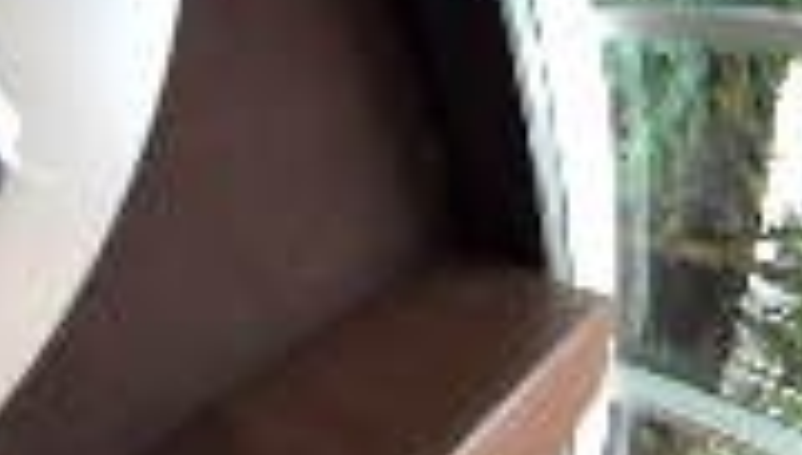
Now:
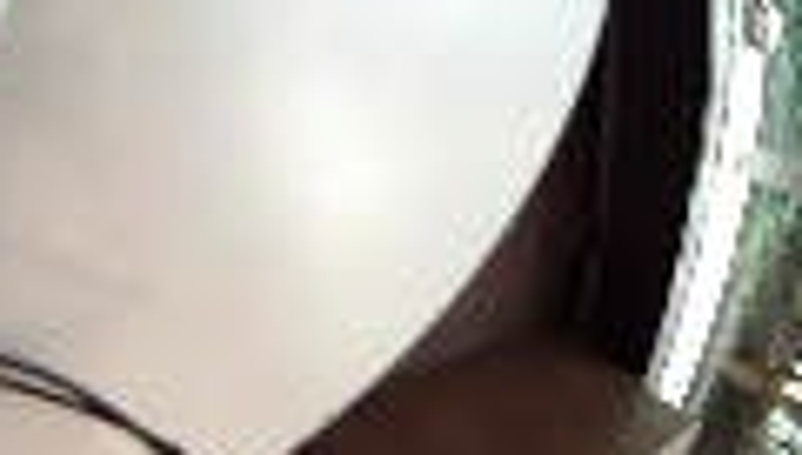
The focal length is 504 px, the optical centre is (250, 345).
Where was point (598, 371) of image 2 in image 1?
[496, 279]
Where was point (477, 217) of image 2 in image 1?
[113, 142]
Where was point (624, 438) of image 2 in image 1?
[523, 330]
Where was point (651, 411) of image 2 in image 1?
[561, 300]
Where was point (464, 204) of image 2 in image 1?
[90, 135]
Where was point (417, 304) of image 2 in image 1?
[81, 233]
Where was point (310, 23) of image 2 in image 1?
out of view
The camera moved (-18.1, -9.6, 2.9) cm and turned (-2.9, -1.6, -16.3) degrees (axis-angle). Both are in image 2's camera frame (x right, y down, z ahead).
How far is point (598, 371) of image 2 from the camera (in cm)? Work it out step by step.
In image 1: (496, 279)
Lens distortion: too large to triangulate
Estimated depth ~ 100.5 cm
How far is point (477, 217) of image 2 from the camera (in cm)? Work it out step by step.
In image 1: (113, 142)
Lens distortion: too large to triangulate
Estimated depth ~ 29.3 cm
